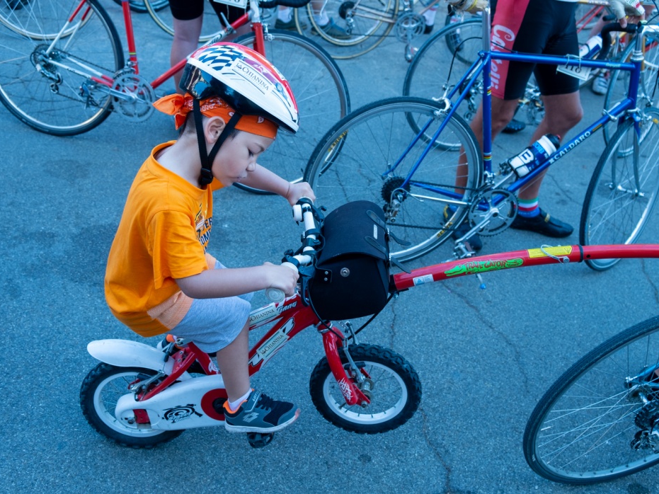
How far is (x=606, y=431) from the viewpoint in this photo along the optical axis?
2412mm

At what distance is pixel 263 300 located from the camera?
10.2 ft

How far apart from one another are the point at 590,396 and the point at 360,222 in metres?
1.41

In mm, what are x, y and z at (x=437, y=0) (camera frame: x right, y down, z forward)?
(1176, -2696, 6149)

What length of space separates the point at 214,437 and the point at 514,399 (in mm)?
1410

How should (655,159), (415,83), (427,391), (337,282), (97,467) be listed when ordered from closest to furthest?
(337,282)
(97,467)
(427,391)
(655,159)
(415,83)

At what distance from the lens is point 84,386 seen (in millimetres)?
2183

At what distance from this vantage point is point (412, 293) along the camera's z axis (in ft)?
10.8

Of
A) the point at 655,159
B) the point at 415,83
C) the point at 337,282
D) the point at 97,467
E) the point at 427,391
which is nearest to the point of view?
the point at 337,282

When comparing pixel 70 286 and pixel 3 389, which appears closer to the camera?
pixel 3 389

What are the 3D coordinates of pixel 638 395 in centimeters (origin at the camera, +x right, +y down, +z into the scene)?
(122, 59, 220)

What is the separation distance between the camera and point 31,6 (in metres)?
3.90

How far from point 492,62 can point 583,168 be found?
72.0 inches

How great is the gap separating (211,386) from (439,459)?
3.36 feet

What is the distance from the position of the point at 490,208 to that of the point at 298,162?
1587 mm

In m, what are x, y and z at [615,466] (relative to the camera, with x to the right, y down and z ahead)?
(1.22, 0.93, 2.39)

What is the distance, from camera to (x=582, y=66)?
299 cm

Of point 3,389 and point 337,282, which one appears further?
point 3,389

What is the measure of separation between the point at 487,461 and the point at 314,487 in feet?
2.46

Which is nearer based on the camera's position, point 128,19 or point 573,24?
point 573,24

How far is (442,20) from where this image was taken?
7391 millimetres

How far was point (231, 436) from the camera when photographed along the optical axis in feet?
7.93

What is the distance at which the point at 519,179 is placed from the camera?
3.23 meters
